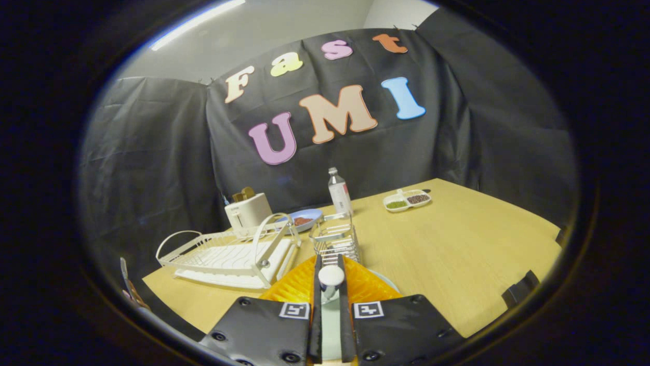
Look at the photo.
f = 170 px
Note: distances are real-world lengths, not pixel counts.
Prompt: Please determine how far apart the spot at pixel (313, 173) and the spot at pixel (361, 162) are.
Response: 26.0 cm

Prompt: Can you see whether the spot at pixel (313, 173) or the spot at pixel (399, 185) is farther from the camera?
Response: The spot at pixel (313, 173)

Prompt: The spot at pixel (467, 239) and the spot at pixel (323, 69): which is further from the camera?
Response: The spot at pixel (323, 69)

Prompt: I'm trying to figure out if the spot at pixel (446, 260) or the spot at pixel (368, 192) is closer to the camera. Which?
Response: The spot at pixel (446, 260)

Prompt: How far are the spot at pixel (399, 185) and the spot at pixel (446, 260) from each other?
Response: 62.8 cm

